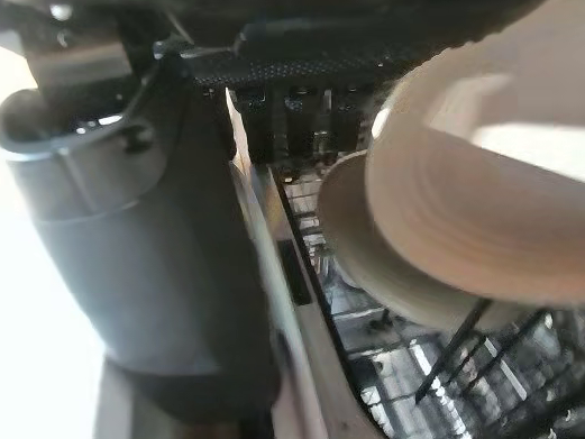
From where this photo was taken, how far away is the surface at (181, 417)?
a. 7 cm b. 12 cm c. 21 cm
a
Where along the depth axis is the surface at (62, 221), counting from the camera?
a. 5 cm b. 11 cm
a
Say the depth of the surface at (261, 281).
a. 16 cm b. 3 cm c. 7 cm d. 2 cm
c
